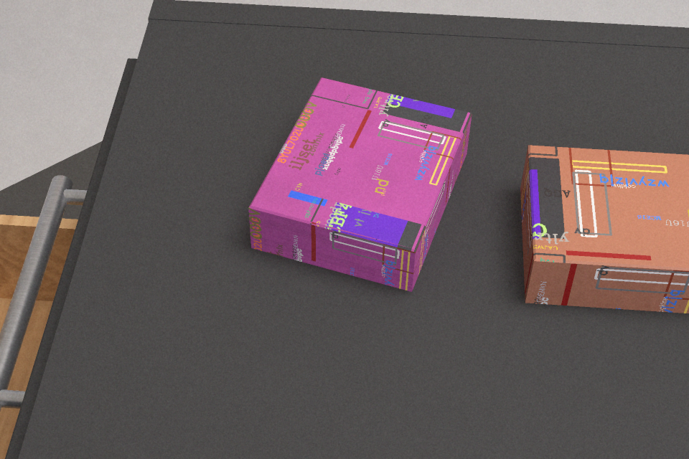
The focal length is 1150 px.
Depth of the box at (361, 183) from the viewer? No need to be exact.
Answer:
48 centimeters
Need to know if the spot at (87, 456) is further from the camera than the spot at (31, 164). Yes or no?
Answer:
no
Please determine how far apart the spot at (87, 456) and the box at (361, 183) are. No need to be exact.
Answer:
16 centimeters
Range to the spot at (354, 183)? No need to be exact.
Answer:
48 centimeters
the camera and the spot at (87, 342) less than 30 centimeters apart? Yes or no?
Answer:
no
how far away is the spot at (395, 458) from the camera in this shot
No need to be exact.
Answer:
42 centimeters
